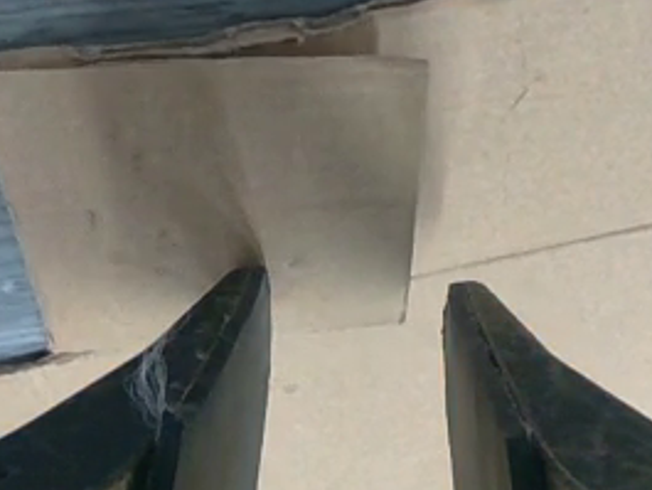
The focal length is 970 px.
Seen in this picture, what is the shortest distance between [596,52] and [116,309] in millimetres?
85

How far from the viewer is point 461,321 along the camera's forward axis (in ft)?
0.418

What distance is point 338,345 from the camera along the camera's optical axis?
0.180m

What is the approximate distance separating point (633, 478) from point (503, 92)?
0.280ft

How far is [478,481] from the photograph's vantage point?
4.29 inches

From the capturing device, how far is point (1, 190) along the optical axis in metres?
0.136

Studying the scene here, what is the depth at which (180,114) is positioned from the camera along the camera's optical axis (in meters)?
0.131

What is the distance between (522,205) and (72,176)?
0.076m

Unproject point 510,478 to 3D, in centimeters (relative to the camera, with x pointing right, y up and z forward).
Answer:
(1.6, -2.0, 8.4)

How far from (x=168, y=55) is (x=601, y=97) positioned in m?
0.071

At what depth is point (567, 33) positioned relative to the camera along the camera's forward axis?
142mm

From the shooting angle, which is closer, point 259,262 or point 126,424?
point 126,424

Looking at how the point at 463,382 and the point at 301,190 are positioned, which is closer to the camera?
the point at 463,382

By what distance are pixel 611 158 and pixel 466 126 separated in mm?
31

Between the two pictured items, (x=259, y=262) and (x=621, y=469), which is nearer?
(x=621, y=469)

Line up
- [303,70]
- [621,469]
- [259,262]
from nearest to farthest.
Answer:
[621,469] < [303,70] < [259,262]

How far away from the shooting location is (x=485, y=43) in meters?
0.139

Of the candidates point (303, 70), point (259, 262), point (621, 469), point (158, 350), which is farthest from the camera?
point (259, 262)

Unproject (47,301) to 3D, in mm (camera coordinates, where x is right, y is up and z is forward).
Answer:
(-43, -9, 152)

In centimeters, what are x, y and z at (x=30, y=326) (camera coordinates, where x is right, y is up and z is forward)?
(-4.7, -1.3, 15.7)

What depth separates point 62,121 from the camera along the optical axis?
129 millimetres

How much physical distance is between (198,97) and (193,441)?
0.054 meters

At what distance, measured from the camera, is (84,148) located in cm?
13.2
